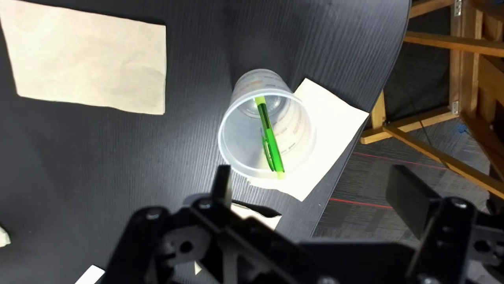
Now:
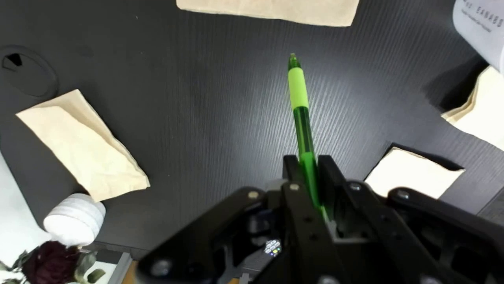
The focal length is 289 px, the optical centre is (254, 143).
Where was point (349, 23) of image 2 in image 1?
[162, 112]
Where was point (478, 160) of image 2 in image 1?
[289, 208]
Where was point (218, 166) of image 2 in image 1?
[79, 220]
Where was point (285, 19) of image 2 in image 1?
[112, 107]
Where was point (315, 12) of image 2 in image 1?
[134, 104]
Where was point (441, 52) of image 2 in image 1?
hidden
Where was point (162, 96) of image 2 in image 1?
[16, 161]
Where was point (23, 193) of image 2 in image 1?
out of view
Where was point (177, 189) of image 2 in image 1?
[42, 243]
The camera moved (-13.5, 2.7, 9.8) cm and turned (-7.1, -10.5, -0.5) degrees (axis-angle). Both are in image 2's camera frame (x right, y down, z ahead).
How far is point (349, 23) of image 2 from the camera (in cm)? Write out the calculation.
Same point in image 1: (162, 112)
Lens distortion: small
With the camera's turn undone = (162, 112) rotated by (7.1, 10.5, 0.5) degrees = (217, 76)
Parallax in x = 217 − 349 = -132 px
Pixels from centre = 217 − 254 = -37 px
Depth = (focal length × move right − pixels from centre × move ahead) / parallax = (289 × (-13.5) − (-37) × 9.8) / (-132) = (-3901.5 − (-362.6)) / (-132) = -3538.9 / (-132) = 26.8 cm
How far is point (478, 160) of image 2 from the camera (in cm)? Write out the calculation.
Same point in image 1: (289, 208)
Lens distortion: small
With the camera's turn undone = (289, 208) rotated by (7.1, 10.5, 0.5) degrees = (343, 173)
Parallax in x = 343 − 478 = -135 px
Pixels from centre = 343 − 254 = 89 px
Depth = (focal length × move right − pixels from centre × move ahead) / parallax = (289 × (-13.5) − 89 × 9.8) / (-135) = (-3901.5 − 872.2) / (-135) = -4773.7 / (-135) = 35.4 cm
